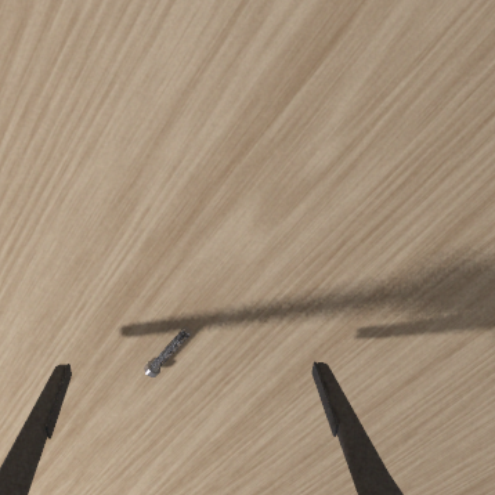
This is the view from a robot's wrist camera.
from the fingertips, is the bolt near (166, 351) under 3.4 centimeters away yes
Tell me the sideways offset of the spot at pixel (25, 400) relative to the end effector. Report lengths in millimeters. 71 millimeters left
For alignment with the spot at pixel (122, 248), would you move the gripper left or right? left
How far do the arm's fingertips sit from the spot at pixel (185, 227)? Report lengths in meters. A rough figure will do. approx. 0.05 meters
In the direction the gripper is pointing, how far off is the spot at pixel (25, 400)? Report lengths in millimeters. approx. 15 millimeters
